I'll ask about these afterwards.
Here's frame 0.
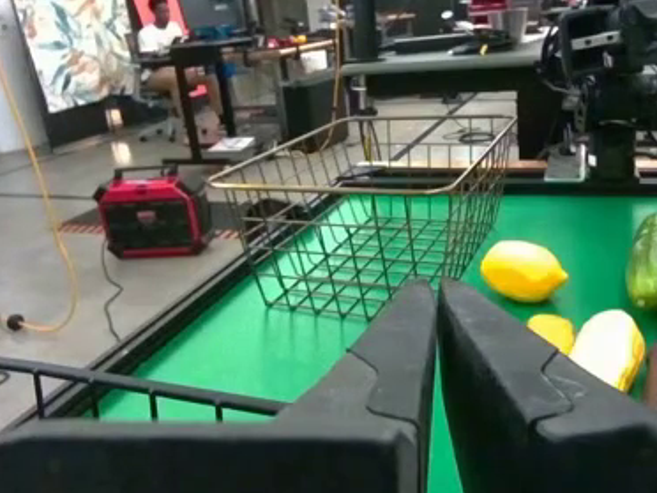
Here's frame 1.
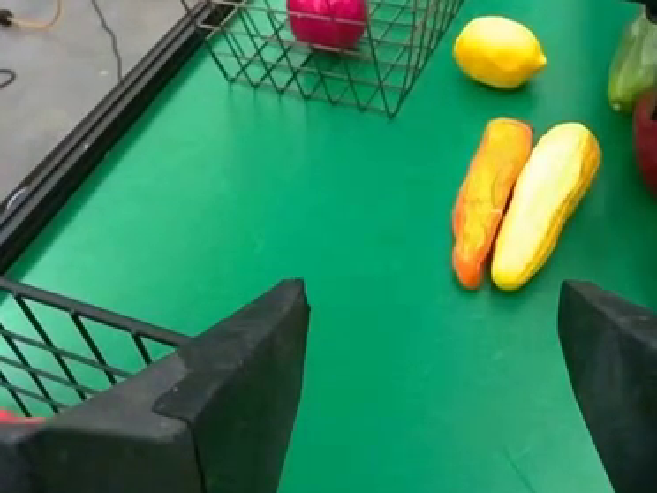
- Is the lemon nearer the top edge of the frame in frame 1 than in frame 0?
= yes
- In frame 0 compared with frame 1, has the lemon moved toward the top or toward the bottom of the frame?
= toward the bottom
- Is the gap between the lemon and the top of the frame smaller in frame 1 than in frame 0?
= yes
